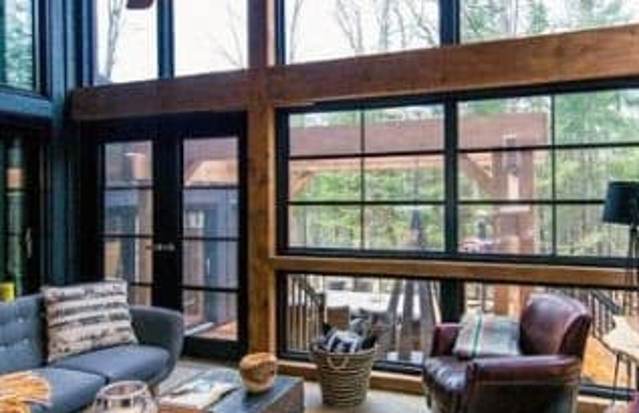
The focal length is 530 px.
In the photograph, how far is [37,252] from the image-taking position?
5.21m

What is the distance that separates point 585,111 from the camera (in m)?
3.33

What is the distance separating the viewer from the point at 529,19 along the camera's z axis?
3482mm

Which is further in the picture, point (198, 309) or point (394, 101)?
point (198, 309)

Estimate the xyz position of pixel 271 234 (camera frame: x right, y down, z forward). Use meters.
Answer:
(-0.36, 0.22, 4.37)

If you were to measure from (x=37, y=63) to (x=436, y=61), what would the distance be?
3.75 meters

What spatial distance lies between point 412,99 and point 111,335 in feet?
8.57

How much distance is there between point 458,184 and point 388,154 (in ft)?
1.97

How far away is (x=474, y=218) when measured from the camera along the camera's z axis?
3.73 meters

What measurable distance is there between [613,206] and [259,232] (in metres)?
2.69

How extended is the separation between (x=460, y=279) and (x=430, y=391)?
99 centimetres

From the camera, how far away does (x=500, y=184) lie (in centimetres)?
362

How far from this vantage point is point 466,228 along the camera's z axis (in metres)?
3.76

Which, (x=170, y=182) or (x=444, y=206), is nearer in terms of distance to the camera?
(x=444, y=206)

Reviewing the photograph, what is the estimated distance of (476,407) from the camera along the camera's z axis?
2566 millimetres

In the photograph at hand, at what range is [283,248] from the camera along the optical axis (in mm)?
4440

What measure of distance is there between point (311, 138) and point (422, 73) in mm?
1093

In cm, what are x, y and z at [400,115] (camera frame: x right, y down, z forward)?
(63, -69, 397)

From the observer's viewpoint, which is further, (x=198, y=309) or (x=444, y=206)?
(x=198, y=309)

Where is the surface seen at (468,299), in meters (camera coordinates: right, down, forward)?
(1.10, 0.67, 3.81)

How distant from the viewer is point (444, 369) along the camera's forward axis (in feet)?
9.53
